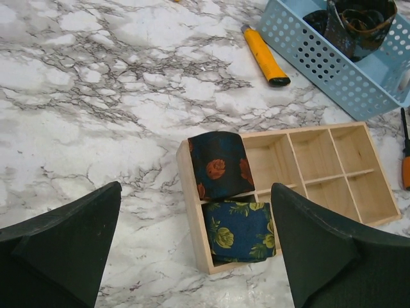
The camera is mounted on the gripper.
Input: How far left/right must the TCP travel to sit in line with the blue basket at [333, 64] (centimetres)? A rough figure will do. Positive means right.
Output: 22
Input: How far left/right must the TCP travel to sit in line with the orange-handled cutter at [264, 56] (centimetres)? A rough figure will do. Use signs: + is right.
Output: 11
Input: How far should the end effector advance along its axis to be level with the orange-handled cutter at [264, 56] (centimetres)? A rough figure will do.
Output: 34
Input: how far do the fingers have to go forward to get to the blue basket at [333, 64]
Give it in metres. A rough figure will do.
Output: 0.31
